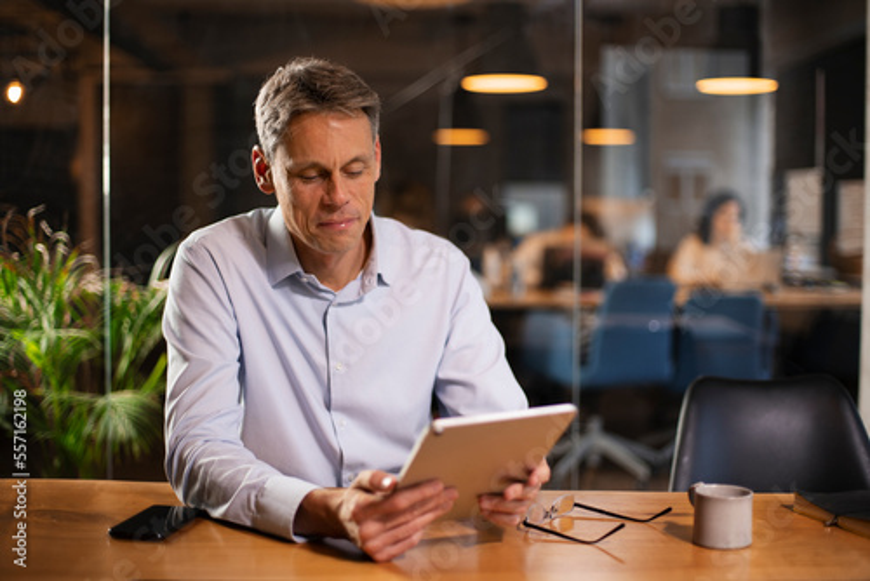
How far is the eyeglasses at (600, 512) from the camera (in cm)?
167.6
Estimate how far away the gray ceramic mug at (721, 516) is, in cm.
154.1
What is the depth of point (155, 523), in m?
1.579
